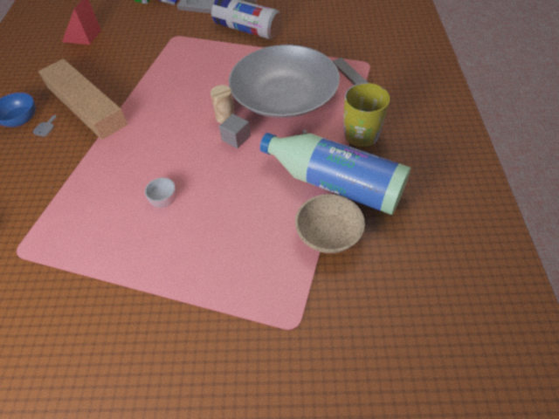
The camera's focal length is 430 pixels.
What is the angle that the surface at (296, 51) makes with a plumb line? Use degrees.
37
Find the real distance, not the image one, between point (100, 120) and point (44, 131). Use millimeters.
116
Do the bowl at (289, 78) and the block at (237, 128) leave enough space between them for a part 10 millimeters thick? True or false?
True
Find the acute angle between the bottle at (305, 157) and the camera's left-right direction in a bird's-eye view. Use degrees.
28
